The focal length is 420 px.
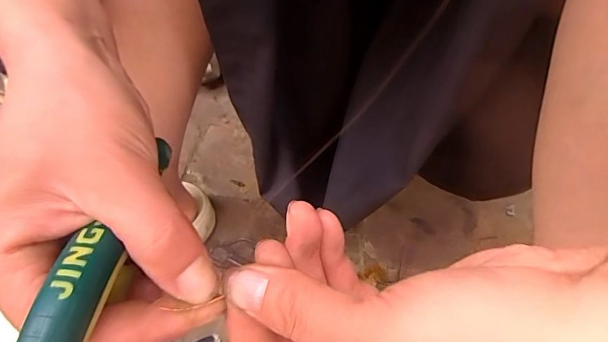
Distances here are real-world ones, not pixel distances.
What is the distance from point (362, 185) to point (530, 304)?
0.183 m

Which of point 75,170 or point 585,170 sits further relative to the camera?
point 585,170

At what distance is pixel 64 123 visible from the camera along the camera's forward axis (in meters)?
0.146

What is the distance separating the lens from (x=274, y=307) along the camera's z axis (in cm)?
13.8

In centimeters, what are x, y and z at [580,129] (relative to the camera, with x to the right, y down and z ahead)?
(12.1, -1.8, 18.4)

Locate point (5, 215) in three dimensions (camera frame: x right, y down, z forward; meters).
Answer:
(-0.097, 0.015, 0.139)

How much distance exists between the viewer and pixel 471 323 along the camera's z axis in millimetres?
110

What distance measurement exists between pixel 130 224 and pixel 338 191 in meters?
0.188

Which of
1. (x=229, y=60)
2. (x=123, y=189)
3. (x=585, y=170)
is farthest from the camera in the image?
(x=229, y=60)

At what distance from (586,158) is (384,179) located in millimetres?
121

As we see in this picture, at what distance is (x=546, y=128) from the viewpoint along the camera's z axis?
0.705ft

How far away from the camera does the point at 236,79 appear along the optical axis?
285 mm

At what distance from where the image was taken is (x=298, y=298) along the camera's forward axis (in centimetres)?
13.4

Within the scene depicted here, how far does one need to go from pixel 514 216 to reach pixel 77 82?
52.5cm

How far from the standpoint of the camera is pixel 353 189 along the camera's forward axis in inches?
11.69

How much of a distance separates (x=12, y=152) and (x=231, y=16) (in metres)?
0.145

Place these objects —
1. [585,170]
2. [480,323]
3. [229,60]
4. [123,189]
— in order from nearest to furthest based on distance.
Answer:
[480,323] < [123,189] < [585,170] < [229,60]

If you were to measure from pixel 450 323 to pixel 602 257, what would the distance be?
0.065m

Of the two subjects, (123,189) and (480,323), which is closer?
(480,323)

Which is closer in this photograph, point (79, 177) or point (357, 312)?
point (357, 312)

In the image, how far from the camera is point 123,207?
13.7 cm

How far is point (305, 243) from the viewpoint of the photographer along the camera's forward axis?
153mm

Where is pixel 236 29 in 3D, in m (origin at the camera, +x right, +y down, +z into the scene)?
(-0.040, -0.084, 0.254)
